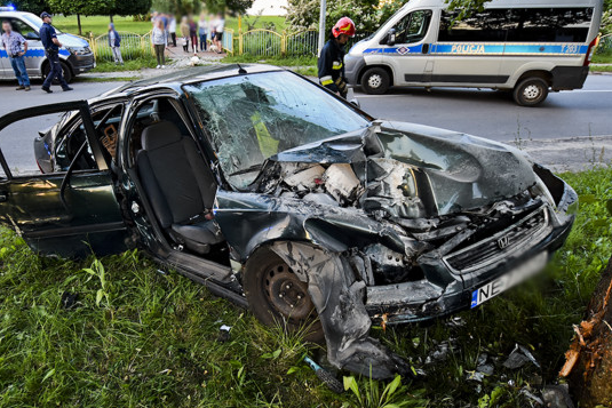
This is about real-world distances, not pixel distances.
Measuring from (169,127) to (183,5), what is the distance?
3.69 meters

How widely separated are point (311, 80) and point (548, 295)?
8.13 ft

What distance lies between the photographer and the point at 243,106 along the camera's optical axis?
3.20 m

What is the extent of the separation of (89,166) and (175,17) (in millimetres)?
3981

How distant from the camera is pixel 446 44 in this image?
9822 mm

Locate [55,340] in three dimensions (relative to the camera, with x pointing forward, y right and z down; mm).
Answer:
(2716, -1600, 868)

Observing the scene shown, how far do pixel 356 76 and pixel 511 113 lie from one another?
3.43m

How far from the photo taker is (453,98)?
10528mm

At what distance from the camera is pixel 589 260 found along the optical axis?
352 centimetres

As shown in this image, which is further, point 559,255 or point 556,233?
point 559,255

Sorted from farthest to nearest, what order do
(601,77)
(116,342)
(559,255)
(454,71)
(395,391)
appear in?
(601,77) > (454,71) > (559,255) > (116,342) > (395,391)

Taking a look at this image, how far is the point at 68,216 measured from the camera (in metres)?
3.12

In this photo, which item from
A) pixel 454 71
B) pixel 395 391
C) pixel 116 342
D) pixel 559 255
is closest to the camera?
pixel 395 391

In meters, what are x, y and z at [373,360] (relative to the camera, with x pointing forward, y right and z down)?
(2.33, 0.33, 0.79)

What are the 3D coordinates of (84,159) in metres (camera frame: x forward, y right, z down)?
(3.70, -1.91, -0.38)

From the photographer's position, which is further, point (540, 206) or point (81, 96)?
point (81, 96)

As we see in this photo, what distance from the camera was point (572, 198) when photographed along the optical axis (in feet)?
9.79

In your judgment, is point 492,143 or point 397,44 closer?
point 492,143

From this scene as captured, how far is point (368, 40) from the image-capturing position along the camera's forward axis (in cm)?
1051

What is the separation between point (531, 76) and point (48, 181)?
956 centimetres

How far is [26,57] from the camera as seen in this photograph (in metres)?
11.1

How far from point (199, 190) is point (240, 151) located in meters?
0.64
